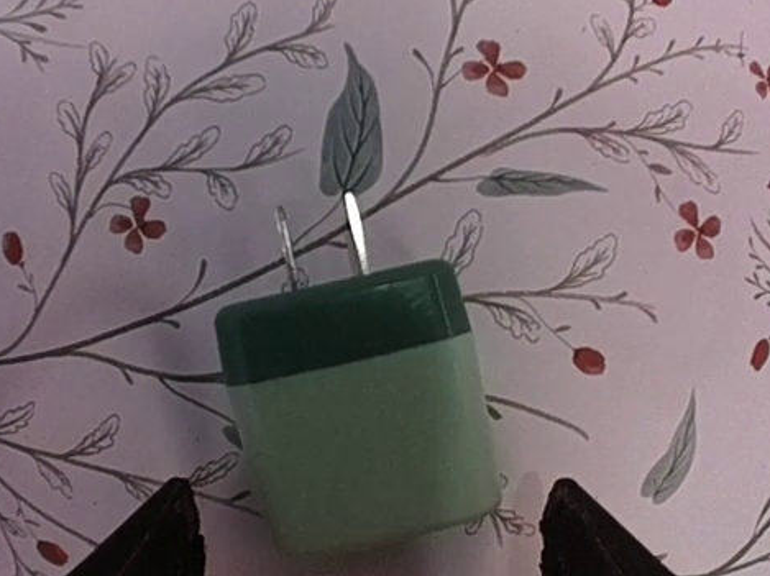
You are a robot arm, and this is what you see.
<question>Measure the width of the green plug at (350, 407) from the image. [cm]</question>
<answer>3.9 centimeters</answer>
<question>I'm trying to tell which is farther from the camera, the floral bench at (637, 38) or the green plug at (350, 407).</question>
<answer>the floral bench</answer>
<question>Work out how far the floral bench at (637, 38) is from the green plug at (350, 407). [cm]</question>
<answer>11.3 centimeters</answer>
